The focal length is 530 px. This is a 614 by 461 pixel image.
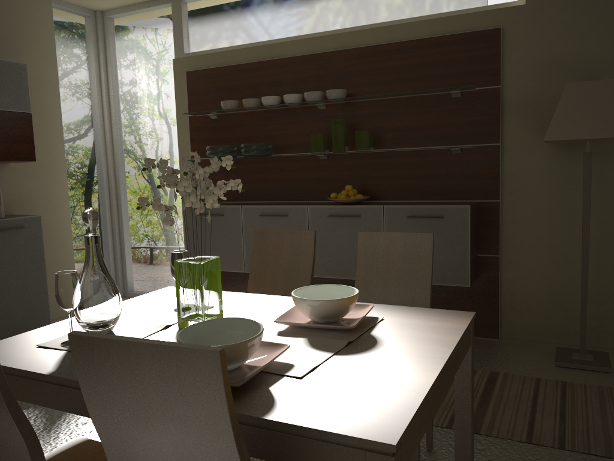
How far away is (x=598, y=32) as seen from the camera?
3.50m

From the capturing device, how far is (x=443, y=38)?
153 inches

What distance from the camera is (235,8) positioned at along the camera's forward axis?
4797 mm

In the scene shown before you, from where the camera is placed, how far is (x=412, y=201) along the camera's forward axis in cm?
414

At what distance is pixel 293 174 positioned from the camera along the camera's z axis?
4.57 meters

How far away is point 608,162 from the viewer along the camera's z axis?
11.7 ft

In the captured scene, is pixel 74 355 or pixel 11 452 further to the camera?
pixel 11 452

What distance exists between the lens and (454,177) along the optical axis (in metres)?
3.98

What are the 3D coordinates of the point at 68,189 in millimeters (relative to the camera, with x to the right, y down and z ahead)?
(-2277, -391, 5068)

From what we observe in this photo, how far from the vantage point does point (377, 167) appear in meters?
4.23

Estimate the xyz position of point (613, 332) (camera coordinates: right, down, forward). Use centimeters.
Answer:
(212, 70, 367)

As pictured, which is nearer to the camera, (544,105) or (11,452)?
(11,452)

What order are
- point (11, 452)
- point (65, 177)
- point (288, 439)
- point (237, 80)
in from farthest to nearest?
point (65, 177) → point (237, 80) → point (11, 452) → point (288, 439)

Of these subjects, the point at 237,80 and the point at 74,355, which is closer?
the point at 74,355

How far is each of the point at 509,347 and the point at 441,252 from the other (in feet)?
2.81

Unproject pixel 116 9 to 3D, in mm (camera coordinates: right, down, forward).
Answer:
(-1934, -2231, 5385)

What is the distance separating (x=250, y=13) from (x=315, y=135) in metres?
1.42

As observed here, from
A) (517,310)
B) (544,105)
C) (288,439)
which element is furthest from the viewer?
(517,310)

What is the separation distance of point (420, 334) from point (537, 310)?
2566 mm

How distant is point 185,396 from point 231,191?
13.0 ft

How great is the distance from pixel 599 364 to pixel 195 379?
3.19m

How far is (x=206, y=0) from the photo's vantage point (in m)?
4.92

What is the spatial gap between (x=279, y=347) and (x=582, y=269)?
265 centimetres
